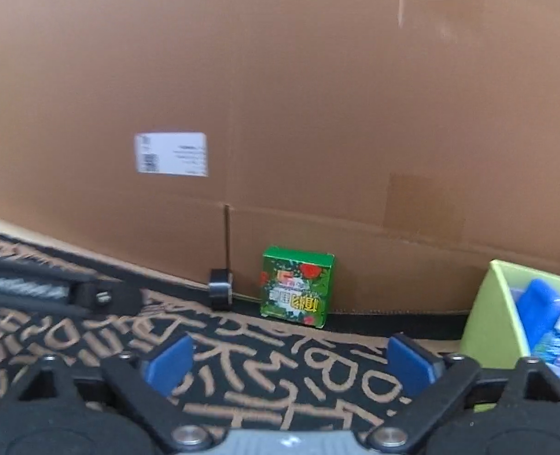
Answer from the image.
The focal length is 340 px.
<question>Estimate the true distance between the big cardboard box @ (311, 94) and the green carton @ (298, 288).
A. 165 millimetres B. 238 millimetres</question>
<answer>A</answer>
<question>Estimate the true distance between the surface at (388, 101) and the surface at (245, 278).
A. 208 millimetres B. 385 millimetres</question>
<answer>A</answer>
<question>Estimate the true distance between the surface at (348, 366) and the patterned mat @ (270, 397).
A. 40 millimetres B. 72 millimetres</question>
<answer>B</answer>
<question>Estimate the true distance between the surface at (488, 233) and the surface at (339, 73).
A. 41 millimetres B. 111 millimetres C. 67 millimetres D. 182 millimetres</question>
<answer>D</answer>
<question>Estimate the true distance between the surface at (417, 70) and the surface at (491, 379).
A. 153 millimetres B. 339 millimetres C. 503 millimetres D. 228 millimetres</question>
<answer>D</answer>
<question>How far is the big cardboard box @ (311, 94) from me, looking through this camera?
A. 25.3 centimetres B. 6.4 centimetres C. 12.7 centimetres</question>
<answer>A</answer>
